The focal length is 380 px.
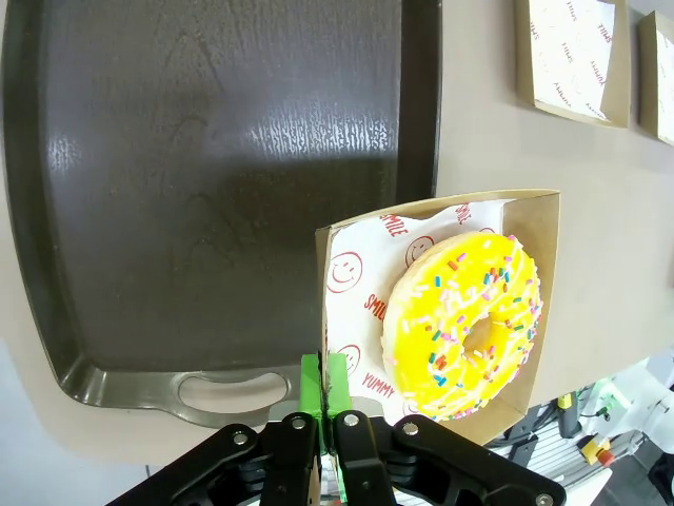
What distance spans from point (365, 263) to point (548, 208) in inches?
3.90

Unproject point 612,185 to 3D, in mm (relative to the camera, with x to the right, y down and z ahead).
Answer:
(284, -75, 314)

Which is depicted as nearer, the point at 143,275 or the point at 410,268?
the point at 410,268

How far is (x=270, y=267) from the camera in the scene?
0.26 m

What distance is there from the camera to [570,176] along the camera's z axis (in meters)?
0.30

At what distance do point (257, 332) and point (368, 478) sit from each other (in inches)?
8.27

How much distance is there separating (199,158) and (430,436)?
20.8 centimetres

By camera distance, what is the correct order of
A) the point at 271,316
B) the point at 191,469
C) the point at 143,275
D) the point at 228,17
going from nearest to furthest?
the point at 191,469
the point at 228,17
the point at 143,275
the point at 271,316

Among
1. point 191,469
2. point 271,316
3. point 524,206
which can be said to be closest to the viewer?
point 191,469

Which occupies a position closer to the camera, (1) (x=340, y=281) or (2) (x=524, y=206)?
(1) (x=340, y=281)

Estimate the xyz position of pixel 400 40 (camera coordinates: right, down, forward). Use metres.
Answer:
(0.044, -0.147, 0.227)

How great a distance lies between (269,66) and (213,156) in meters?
0.07

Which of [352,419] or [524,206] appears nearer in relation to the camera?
[352,419]

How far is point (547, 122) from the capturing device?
0.28 metres

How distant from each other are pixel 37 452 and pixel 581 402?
0.91 m

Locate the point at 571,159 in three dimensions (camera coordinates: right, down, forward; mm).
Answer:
(213, -89, 292)

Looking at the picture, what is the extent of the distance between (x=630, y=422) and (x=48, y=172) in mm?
1022

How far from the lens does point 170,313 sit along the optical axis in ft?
0.85

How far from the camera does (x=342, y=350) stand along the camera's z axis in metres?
0.15

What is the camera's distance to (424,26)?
0.21 meters

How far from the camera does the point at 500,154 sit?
0.28m

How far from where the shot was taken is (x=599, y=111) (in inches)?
11.06

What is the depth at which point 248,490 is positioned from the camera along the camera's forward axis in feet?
0.30
